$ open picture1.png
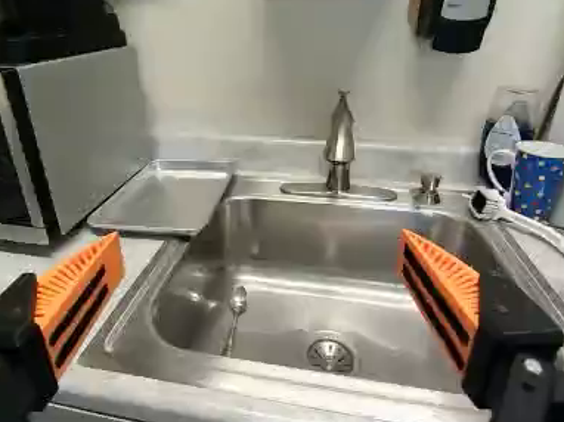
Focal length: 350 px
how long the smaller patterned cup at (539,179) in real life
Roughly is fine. 148 millimeters
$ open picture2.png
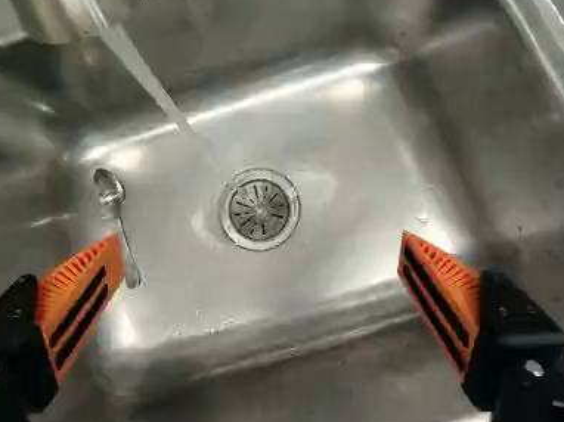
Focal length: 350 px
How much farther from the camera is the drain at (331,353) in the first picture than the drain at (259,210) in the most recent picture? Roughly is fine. 177 millimeters
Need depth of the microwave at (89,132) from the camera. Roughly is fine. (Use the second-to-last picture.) 669 millimeters
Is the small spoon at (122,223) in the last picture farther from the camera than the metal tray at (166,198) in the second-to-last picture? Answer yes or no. No
